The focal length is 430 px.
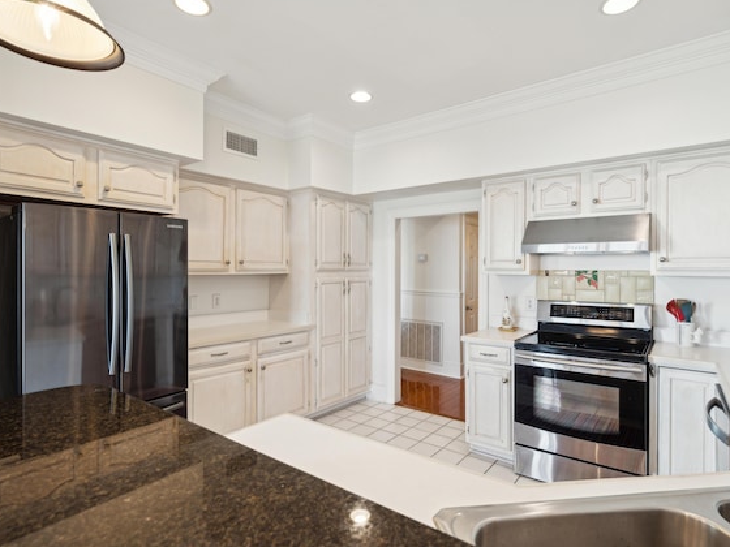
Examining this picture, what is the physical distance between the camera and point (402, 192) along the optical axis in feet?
13.0

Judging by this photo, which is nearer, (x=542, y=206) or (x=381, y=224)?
(x=542, y=206)

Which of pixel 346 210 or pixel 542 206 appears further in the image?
pixel 346 210

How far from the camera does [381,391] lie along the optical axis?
14.7 feet

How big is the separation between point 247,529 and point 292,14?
7.63 feet

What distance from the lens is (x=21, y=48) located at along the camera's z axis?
113cm

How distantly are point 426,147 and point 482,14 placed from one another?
4.79ft

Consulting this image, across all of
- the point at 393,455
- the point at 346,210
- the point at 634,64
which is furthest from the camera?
the point at 346,210

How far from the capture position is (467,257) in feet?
17.7

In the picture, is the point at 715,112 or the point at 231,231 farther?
the point at 231,231

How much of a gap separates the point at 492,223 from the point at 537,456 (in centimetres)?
170

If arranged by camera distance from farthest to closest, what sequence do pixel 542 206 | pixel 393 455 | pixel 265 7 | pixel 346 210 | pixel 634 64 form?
1. pixel 346 210
2. pixel 542 206
3. pixel 634 64
4. pixel 265 7
5. pixel 393 455

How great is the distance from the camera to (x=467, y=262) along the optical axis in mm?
5380

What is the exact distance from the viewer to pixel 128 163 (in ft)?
8.58

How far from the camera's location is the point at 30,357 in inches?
79.7

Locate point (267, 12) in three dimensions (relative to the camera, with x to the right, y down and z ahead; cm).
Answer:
(-49, -131, 217)

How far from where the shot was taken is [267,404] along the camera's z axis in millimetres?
3502

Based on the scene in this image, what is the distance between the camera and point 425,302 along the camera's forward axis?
220 inches

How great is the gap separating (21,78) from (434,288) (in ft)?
14.4

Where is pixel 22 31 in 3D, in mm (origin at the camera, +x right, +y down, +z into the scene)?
(-882, -624, 1132)

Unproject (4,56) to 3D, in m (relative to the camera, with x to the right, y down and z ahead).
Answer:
(-1.73, -1.04, 2.11)

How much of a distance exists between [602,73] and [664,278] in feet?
4.68

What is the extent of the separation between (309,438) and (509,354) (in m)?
2.13
